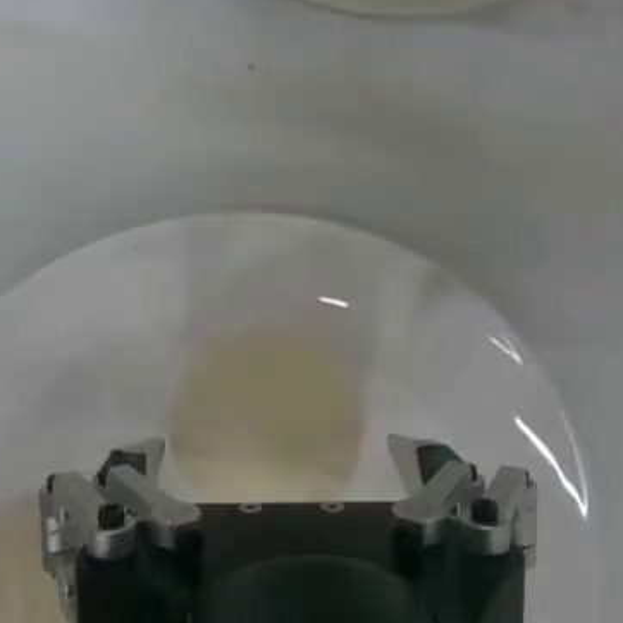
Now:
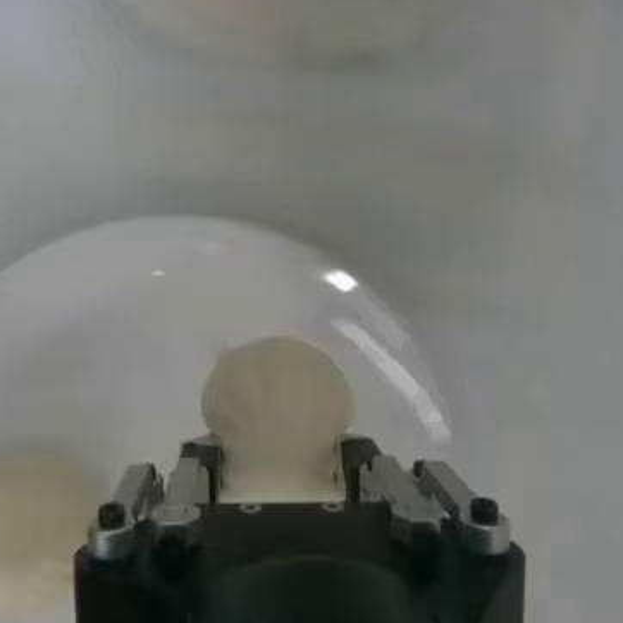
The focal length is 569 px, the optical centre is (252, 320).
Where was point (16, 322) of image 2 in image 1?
[43, 342]
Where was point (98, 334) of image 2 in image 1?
[149, 359]
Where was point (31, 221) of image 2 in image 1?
[66, 208]
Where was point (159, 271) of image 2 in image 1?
[230, 278]
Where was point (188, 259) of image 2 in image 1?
[269, 263]
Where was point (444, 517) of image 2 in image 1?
on the gripper
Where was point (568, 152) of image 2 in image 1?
out of view
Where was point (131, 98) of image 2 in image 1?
[198, 49]
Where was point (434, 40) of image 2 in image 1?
out of view
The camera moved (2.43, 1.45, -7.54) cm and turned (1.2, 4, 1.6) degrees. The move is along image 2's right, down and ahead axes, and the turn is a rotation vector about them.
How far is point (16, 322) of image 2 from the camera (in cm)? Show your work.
Same point in image 1: (43, 342)
Lens distortion: small
With the camera's turn undone = (43, 342) rotated by (-1.2, -4, -1.6) degrees = (-3, 361)
Parallax in y = 361 − 322 = 39 px
Pixels from centre = 361 − 320 = 41 px
Depth = (focal length × move down − pixels from centre × move ahead) / parallax = (569 × 1.45 − 41 × (-7.54)) / 39 = (825.05 − (-309.14)) / 39 = 1134.19 / 39 = 29.1 cm
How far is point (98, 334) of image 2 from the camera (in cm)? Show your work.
Same point in image 1: (149, 359)
Lens distortion: small
With the camera's turn undone = (149, 359) rotated by (-1.2, -4, -1.6) degrees = (108, 375)
Parallax in y = 375 − 334 = 41 px
Pixels from centre = 375 − 320 = 55 px
Depth = (focal length × move down − pixels from centre × move ahead) / parallax = (569 × 1.45 − 55 × (-7.54)) / 41 = (825.05 − (-414.7)) / 41 = 1239.75 / 41 = 30.2 cm
